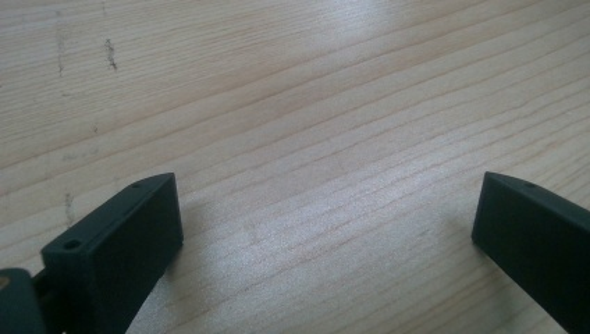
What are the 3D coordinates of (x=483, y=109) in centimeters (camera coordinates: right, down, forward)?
(7.4, -2.2, 11.8)

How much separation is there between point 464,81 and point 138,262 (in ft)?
0.433

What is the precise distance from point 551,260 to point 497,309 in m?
0.032

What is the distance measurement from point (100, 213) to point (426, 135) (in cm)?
10.5

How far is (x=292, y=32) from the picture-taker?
13.7cm

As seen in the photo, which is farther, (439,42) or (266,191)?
(439,42)

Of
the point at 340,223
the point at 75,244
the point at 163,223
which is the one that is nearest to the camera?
the point at 75,244

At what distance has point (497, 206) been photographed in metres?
0.076

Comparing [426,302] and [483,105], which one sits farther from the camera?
[483,105]

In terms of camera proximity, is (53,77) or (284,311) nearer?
(284,311)

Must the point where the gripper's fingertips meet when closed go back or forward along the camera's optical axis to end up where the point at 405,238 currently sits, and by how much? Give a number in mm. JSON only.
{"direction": "back", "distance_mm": 17}

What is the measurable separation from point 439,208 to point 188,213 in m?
0.083

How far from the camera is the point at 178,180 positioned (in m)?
0.104

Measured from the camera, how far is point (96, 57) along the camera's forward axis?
0.130 metres

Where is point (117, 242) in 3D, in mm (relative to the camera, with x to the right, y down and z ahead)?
(-35, 15, 60)

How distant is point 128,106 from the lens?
11.8cm

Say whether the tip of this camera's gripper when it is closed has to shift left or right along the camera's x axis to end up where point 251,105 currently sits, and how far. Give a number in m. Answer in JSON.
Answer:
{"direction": "left", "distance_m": 0.028}

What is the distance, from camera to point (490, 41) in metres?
0.134

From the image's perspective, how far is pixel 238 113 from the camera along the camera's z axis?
0.382ft

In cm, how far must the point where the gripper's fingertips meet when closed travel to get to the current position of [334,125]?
2.2

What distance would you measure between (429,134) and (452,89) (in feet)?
0.084

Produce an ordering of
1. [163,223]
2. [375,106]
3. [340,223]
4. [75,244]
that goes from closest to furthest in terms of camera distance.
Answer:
[75,244] < [163,223] < [340,223] < [375,106]

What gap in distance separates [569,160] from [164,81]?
157 mm

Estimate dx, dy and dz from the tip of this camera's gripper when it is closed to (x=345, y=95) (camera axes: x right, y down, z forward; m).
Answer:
(0.010, -0.035, 0.008)

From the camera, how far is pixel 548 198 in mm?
66

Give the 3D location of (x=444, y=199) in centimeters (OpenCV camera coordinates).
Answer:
(5.0, 1.1, 10.1)

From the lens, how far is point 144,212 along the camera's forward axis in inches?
2.68
